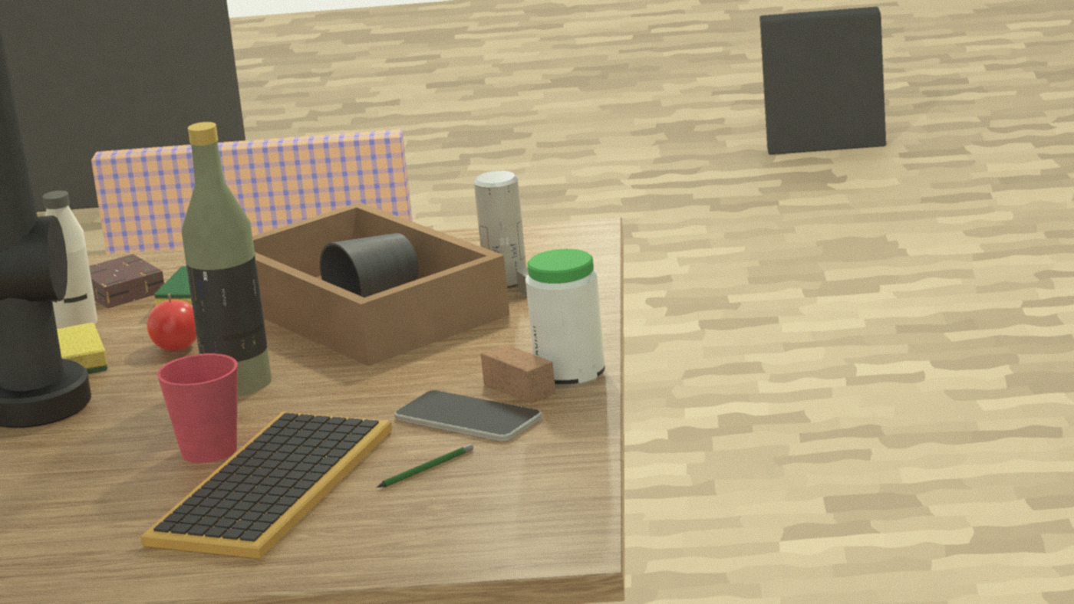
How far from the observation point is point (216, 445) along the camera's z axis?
2649 millimetres

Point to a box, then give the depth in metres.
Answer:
(124, 280), 3.118 metres

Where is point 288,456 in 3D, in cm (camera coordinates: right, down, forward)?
(-25.5, 15.9, 261.6)

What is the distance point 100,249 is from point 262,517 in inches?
127.66

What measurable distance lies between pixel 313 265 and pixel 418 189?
8.853 ft

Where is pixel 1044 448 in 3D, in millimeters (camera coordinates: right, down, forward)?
(846, 245, 4249)

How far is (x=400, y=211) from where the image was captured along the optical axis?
475.5 centimetres

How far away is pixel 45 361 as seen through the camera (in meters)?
2.79

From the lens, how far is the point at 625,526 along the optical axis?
411.5 cm

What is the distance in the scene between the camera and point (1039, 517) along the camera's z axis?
13.171 ft

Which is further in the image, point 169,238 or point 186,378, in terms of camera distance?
point 169,238

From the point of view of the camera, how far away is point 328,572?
2394mm

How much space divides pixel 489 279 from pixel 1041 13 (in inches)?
162.69

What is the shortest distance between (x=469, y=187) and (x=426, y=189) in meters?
0.10

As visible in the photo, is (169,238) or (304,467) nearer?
(304,467)

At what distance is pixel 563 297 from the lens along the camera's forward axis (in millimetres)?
2715

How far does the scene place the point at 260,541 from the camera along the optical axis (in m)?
2.44

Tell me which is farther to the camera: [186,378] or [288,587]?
[186,378]

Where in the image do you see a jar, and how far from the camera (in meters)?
(566, 315), 2.722 meters
